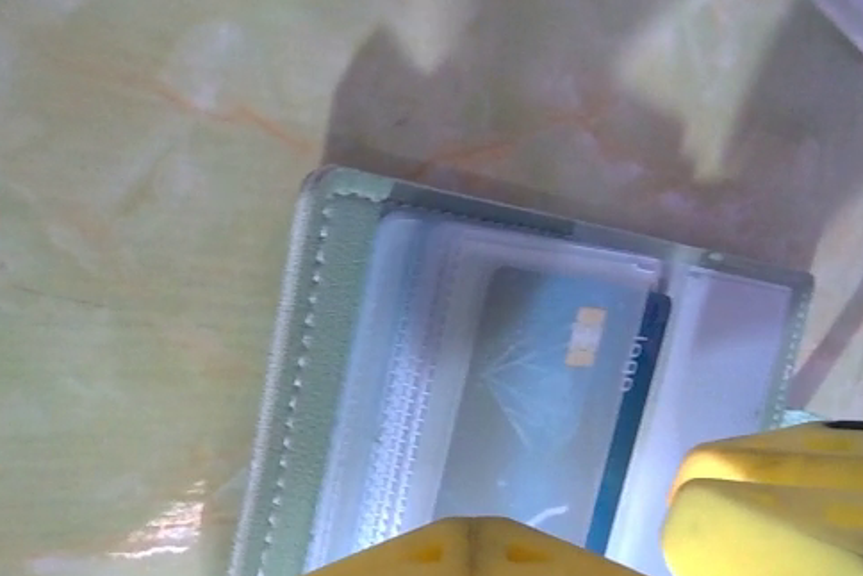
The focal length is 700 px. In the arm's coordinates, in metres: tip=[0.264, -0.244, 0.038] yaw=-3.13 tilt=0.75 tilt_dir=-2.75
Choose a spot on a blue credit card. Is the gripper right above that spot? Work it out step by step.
Blue credit card: pixel (646, 353)
Spot straight below the gripper: (400, 462)
Offset right in the image ≈ 0.059 m
Offset up in the image ≈ 0.005 m
Image right, in the arm's axes = (cos(yaw), sin(yaw)) = (cos(-3.13), sin(-3.13)) = (-1.000, -0.012)
Image up, in the arm's axes = (-sin(yaw), cos(yaw)) = (0.012, -1.000)
Move = offset right × image right + offset up × image up = 0.059 × (-1.000, -0.012) + 0.005 × (0.012, -1.000) = (-0.059, -0.006) m
New position = tip + move = (0.264, -0.244) + (-0.059, -0.006) = (0.205, -0.250) m
Length of the move = √((-0.059)² + (-0.006)²) = 0.059 m
Lined up (within 0.02 m)? 0.059 ≥ 0.02, so no
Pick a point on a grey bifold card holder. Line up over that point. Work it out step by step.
Grey bifold card holder: pixel (484, 359)
Spot straight below the gripper: (400, 462)
Offset right in the image ≈ 0.015 m
Offset up in the image ≈ 0.015 m
Image right, in the arm's axes = (cos(yaw), sin(yaw)) = (cos(-3.13), sin(-3.13)) = (-1.000, -0.012)
Image up, in the arm's axes = (-sin(yaw), cos(yaw)) = (0.012, -1.000)
Move = offset right × image right + offset up × image up = 0.015 × (-1.000, -0.012) + 0.015 × (0.012, -1.000) = (-0.015, -0.015) m
New position = tip + move = (0.264, -0.244) + (-0.015, -0.015) = (0.249, -0.259) m
Length of the move = √((-0.015)² + (-0.015)²) = 0.021 m
Lined up to begin with (within 0.02 m)? 0.021 ≥ 0.02, so no
